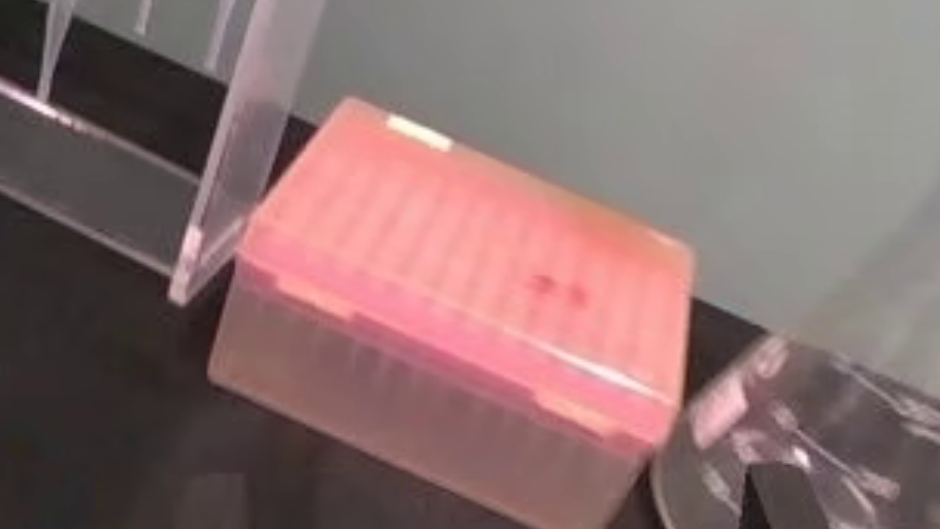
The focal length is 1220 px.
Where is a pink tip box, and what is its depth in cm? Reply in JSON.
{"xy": [477, 326], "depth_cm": 30.2}
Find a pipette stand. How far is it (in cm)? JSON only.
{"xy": [174, 218], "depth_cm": 37.1}
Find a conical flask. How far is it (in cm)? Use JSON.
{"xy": [882, 397], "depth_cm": 29.2}
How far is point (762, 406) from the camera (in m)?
0.312
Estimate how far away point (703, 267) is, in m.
0.798
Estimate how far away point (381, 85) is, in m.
0.794
